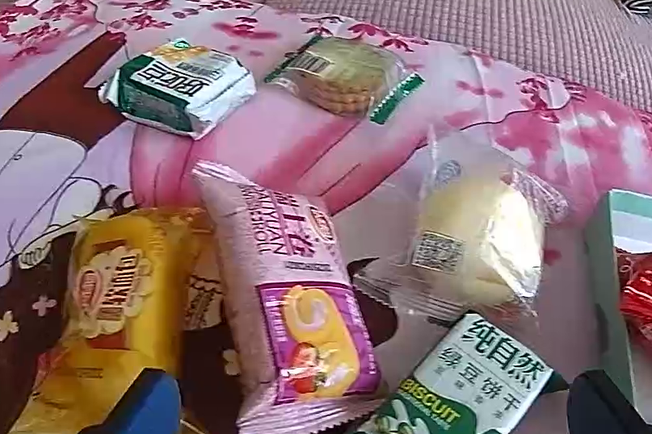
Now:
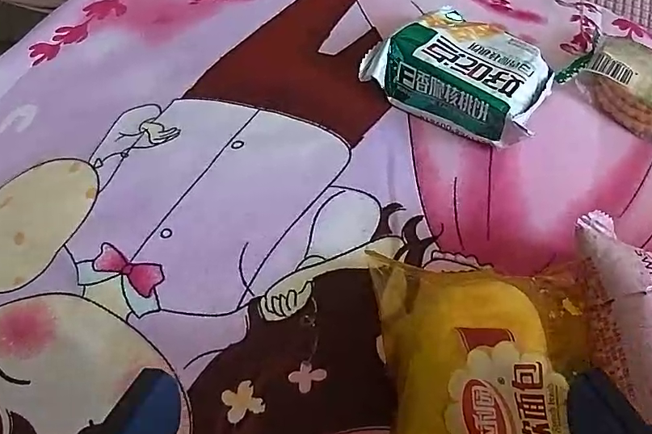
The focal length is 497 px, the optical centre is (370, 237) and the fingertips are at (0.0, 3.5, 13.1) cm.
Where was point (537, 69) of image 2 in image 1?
[228, 73]
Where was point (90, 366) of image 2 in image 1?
out of view
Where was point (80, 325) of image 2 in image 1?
out of view
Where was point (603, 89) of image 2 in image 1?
[304, 81]
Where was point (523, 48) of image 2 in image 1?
[219, 59]
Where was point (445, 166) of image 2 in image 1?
[154, 155]
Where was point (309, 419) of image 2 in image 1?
[42, 333]
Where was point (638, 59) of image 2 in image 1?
[340, 51]
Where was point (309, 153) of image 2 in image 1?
[59, 157]
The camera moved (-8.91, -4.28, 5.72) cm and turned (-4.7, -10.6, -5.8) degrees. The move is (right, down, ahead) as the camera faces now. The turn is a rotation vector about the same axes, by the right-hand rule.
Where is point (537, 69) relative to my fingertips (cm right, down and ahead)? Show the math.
In image 1: (228, 73)
Lens distortion: too large to triangulate
Estimated depth ≈ 18.9 cm
Right of the camera ≈ 6.9 cm
Down from the camera ≈ -7.0 cm
Offset = (right, down, depth) − fingertips = (6.9, -7.0, 18.9) − (0.0, 3.5, 13.1) = (6.9, -10.5, 5.8) cm
Would the fingertips close on that exact spot? no
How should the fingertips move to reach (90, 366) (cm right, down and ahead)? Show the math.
In image 1: out of view, so can't triangulate
Estimated depth ≈ 14.1 cm
Right of the camera ≈ -9.2 cm
Down from the camera ≈ 4.2 cm
Offset = (right, down, depth) − fingertips = (-9.2, 4.2, 14.1) − (0.0, 3.5, 13.1) = (-9.2, 0.7, 1.0) cm
Would the fingertips close on that exact spot? no
